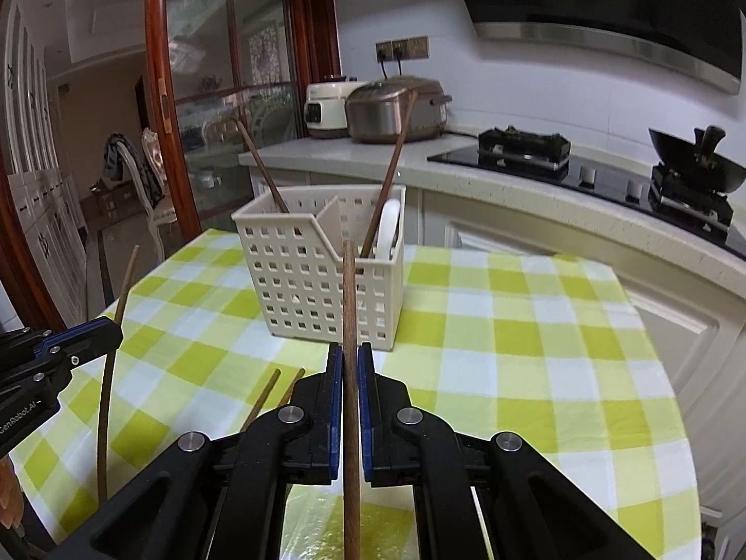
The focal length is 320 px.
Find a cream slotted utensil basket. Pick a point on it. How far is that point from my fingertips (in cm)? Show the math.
Where the fingertips would meet: pixel (351, 363), depth ~ 12.9 cm
Cream slotted utensil basket: pixel (319, 276), depth ~ 28.6 cm
Forward = object depth - fingertip depth = 28.6 - 12.9 = 15.7 cm
Right of the fingertips ~ -2.8 cm
Down from the fingertips ~ -3.6 cm
Total distance = sqrt(forward**2 + right**2 + down**2) = sqrt(15.7**2 + (-2.8)**2 + (-3.6)**2) = 16.3 cm
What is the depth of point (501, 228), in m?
0.541
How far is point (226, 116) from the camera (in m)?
1.146
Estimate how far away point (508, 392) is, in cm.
25.3
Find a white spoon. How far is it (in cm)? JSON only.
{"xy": [388, 232], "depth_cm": 29.8}
